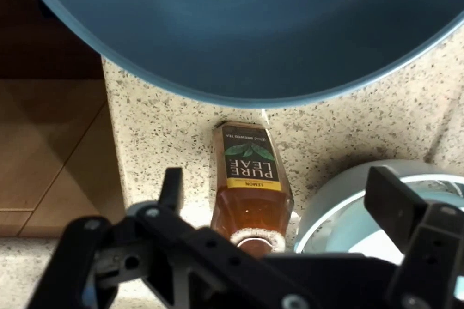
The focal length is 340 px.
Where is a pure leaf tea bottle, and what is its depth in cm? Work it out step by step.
Location: (253, 194)
Edge pixels: (217, 188), (290, 191)
Apparent size = √((290 − 217)² + (191 − 188)²) = 73 px
Actual size ≈ 5.8 cm
Distance = focal length × actual size ÷ apparent size = 340 × 5.8 ÷ 73 = 27.0 cm
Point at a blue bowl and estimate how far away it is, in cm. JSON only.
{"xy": [282, 45], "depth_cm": 25.0}
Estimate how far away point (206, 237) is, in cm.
9.5
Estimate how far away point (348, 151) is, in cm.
38.6
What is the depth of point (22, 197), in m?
0.60
